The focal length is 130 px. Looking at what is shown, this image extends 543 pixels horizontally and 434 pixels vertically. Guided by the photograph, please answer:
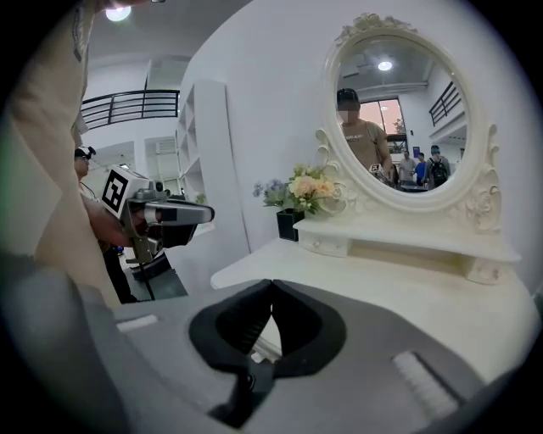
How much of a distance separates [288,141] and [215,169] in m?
0.567

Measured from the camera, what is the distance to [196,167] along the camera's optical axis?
1028mm

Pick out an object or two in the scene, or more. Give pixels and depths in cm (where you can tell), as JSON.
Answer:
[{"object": "drawer", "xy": [330, 247], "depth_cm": 38.3}, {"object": "raised shelf", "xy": [408, 239]}]

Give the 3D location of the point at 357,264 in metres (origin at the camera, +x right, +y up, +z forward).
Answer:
(0.252, -0.146, 0.329)

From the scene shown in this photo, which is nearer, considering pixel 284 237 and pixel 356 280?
pixel 356 280

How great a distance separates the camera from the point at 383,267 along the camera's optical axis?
0.286 meters

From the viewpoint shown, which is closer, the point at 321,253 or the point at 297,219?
the point at 321,253

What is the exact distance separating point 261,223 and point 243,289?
80.4 cm

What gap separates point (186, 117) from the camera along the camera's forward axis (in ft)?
2.795

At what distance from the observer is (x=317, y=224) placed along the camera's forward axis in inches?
17.25

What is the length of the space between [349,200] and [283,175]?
0.340m

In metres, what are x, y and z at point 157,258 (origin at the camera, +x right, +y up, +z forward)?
(-1.810, -0.676, 1.564)

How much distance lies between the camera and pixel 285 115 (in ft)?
1.695

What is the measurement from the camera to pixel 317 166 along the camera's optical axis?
1.558 ft

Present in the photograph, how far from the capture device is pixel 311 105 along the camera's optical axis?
41.8cm

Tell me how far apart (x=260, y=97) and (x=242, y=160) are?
0.430m

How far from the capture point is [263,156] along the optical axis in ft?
2.286

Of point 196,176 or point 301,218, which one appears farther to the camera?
point 196,176
